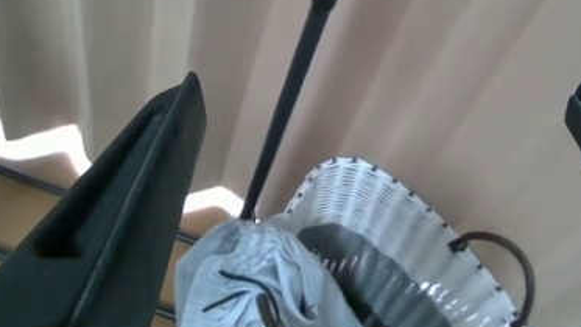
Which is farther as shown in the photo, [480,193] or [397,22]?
[480,193]

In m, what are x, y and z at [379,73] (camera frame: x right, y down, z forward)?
(0.144, -0.143, 0.803)

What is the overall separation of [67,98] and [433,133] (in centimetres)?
70.1

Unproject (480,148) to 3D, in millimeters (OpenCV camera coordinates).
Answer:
(343, -25, 887)

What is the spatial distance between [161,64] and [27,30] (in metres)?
0.221

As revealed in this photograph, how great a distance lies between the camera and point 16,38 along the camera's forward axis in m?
0.911

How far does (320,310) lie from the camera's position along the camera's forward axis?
653 millimetres

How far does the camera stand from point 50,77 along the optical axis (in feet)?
3.220

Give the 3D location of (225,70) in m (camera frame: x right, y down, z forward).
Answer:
(-0.111, -0.162, 0.903)

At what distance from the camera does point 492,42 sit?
2.342 ft

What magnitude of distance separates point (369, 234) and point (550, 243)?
1.435 ft

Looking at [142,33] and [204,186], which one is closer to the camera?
[142,33]

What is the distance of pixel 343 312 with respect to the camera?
0.736 m

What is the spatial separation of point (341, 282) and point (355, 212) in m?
0.155

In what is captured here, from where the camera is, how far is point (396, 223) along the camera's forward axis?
2.689ft

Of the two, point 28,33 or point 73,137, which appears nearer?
point 28,33

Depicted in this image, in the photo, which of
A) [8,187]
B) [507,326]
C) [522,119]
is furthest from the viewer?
[8,187]

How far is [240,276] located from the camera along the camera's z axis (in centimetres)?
57.1

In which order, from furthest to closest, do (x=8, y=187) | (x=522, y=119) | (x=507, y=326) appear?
(x=8, y=187) > (x=522, y=119) > (x=507, y=326)

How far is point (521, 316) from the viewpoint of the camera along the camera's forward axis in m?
0.645

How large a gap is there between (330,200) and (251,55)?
0.900ft

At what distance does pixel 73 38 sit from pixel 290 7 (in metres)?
0.394

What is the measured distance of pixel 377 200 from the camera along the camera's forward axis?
826mm
